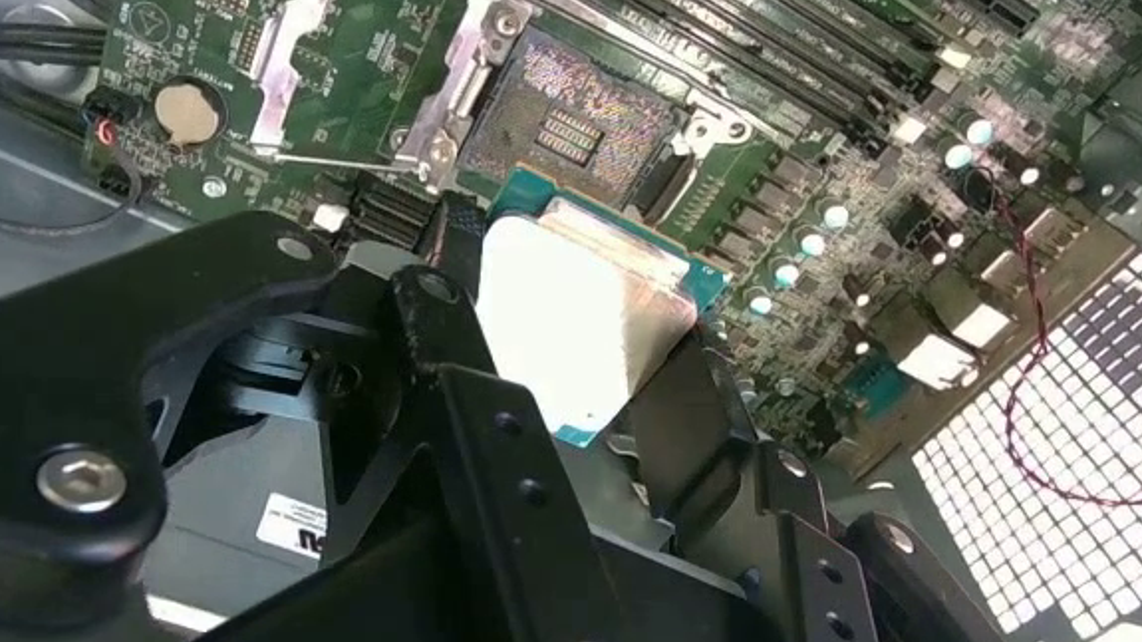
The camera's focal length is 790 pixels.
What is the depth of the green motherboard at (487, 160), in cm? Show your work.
Real span ≈ 31.7 cm
Edge pixels: (136, 160), (1081, 160)
Apparent span = 1081 - 136 = 945 px
Distance from the camera = focal length × real span / apparent span = 790 × 31.7 / 945 = 26.5 cm
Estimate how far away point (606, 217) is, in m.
0.136
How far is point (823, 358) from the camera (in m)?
0.309
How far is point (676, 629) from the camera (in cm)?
8.1
